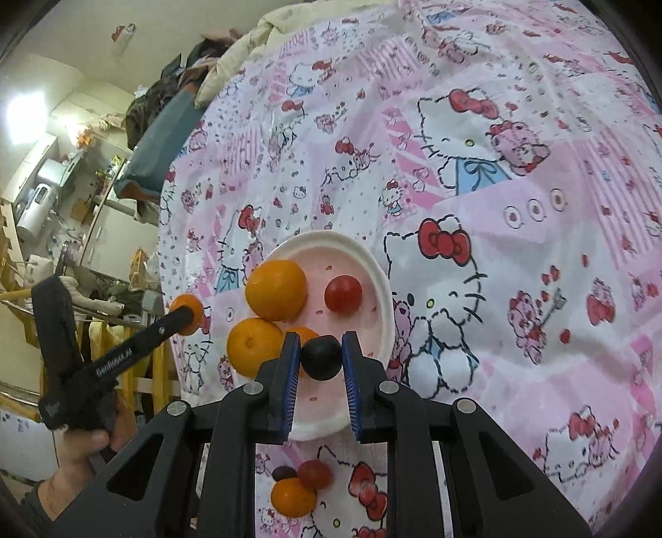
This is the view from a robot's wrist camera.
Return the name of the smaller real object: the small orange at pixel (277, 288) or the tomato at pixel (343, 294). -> tomato
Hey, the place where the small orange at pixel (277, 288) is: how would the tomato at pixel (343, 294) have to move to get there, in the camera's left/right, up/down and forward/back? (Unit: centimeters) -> left 5.9 / up 0.3 / forward 2.6
